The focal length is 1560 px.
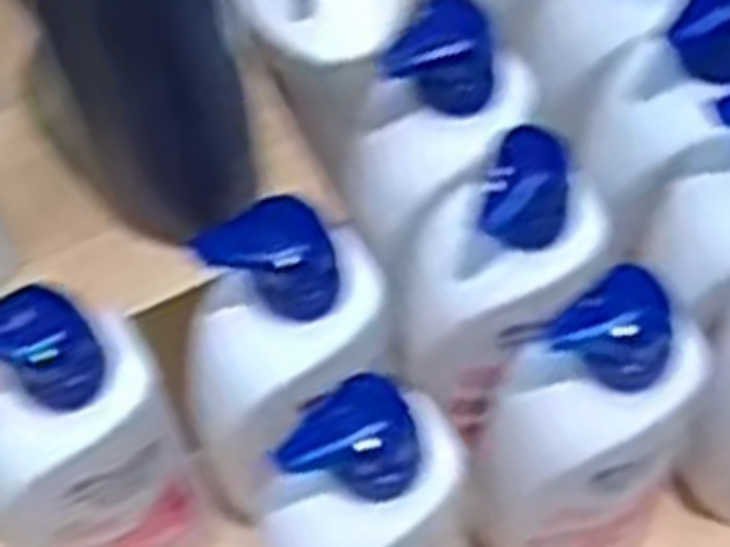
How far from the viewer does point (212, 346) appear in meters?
0.592

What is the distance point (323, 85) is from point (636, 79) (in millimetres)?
125

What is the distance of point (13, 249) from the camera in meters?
0.604

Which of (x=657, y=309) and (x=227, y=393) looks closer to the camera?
(x=657, y=309)

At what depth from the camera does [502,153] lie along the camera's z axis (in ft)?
1.824

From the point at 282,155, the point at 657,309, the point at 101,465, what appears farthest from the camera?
the point at 282,155

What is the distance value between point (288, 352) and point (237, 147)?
0.080m

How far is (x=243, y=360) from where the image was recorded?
0.590 meters

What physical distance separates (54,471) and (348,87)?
18.9 centimetres

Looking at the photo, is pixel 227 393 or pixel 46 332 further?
pixel 227 393

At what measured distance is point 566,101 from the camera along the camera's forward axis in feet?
2.156

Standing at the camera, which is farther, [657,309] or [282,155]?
[282,155]

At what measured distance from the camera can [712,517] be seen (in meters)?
0.686

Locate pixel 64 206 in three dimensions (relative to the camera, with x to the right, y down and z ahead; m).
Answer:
(-0.119, -0.026, 0.623)

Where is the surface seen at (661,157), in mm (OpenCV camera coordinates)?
(117, -46, 618)

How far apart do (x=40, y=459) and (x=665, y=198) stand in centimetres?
26.2

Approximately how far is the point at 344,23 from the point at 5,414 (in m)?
0.204

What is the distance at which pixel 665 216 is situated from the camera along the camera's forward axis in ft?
2.022

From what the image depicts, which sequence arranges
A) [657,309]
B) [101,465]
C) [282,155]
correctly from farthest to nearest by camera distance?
[282,155]
[101,465]
[657,309]

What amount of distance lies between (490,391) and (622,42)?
15.0 centimetres

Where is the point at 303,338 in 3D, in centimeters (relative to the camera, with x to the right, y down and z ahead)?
(-2.3, 2.4, 58.4)

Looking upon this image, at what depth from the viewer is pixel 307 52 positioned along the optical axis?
0.629m

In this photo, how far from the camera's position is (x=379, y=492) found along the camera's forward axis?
1.754 ft
